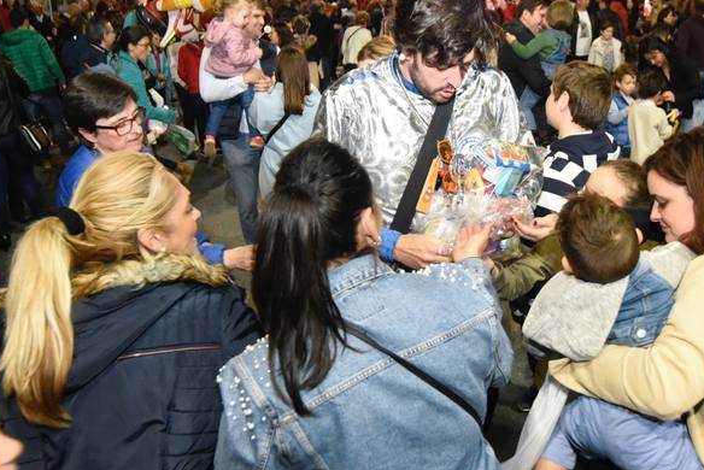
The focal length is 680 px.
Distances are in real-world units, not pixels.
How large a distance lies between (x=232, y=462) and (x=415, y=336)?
0.52 m

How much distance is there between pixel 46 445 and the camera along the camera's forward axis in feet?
5.92

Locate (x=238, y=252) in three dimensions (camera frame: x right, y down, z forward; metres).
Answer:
(-0.45, 0.07, 2.84)

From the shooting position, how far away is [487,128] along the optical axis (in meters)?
2.81

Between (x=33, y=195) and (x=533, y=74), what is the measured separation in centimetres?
561

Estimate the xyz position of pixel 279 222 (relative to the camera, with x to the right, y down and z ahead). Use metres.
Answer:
(-0.15, -0.03, 1.53)

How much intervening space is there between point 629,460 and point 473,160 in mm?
1264

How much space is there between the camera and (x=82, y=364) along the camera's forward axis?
1.75 meters

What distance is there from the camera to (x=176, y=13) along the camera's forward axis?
24.9 feet

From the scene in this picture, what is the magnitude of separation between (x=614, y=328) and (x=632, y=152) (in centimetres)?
343

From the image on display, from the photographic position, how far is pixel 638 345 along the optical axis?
2043 mm

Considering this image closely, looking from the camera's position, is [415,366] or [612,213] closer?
[415,366]

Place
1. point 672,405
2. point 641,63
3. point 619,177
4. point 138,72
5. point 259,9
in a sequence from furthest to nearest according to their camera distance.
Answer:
1. point 138,72
2. point 641,63
3. point 259,9
4. point 619,177
5. point 672,405

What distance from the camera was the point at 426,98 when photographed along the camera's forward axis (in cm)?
270

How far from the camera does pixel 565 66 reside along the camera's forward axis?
161 inches

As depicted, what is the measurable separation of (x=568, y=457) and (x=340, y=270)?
1.19m

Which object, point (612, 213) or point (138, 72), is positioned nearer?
point (612, 213)

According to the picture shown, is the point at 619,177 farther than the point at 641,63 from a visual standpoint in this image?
No

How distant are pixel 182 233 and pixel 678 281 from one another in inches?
63.2

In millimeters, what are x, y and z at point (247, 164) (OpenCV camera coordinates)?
(-898, -638, 6201)

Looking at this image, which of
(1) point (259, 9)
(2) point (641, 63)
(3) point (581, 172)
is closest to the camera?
(3) point (581, 172)

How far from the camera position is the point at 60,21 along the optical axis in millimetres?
16344

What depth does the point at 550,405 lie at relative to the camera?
2.20 m
